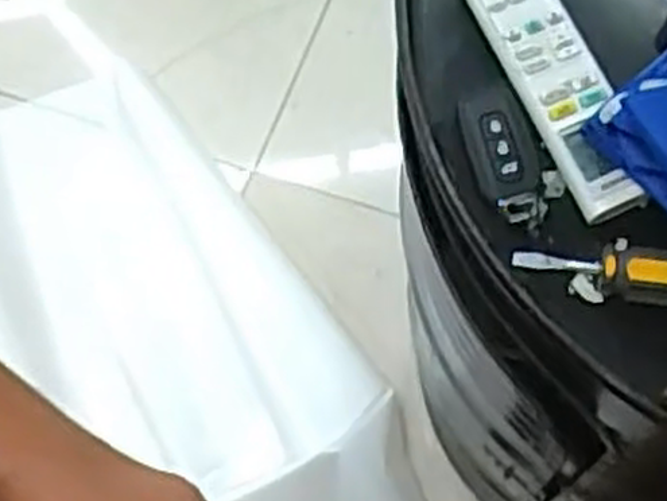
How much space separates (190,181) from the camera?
164.2cm

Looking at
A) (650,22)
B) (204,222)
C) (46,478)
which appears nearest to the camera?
(46,478)

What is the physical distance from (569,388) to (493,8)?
0.742 feet

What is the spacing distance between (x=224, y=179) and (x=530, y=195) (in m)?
1.115

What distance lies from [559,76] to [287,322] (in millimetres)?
1095

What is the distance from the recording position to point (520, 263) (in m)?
0.541

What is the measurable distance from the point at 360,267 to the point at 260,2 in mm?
464

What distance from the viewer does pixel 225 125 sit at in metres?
1.597

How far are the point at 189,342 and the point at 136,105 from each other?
0.365 m

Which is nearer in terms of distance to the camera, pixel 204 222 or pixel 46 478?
pixel 46 478

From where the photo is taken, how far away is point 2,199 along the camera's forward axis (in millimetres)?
1704

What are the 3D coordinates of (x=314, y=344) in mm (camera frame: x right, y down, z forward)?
(-23, 136, 1606)

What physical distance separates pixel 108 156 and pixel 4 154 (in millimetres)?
149

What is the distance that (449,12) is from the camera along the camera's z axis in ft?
1.980

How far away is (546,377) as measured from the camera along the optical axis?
24.95 inches

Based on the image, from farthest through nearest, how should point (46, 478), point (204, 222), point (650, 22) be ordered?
1. point (204, 222)
2. point (650, 22)
3. point (46, 478)

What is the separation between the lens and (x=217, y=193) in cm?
163.2

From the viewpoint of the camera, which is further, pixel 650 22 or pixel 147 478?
pixel 650 22

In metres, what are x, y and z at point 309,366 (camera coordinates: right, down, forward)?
(-0.031, 0.170, 1.611)

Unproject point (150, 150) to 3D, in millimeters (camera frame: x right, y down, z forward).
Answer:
(-267, -153, 1654)

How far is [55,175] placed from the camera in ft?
5.567

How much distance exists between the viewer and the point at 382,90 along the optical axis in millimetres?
1644
